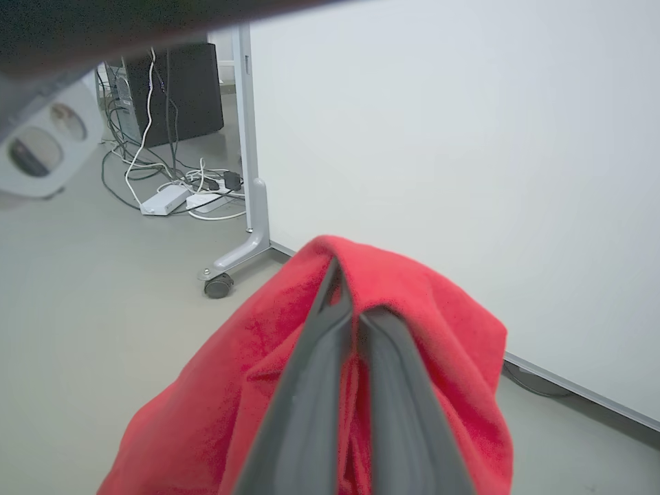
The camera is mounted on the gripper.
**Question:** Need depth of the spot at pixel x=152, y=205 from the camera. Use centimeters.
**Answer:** 116.9 cm

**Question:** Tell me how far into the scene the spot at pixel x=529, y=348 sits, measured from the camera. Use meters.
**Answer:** 0.576 m

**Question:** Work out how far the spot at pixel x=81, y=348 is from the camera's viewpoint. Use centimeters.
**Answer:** 69.3 cm

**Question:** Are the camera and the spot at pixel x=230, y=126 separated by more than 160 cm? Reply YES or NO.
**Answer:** YES

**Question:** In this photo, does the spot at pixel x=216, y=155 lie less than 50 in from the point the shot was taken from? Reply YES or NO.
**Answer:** NO

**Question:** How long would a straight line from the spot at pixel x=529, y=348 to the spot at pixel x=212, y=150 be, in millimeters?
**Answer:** 1721 mm

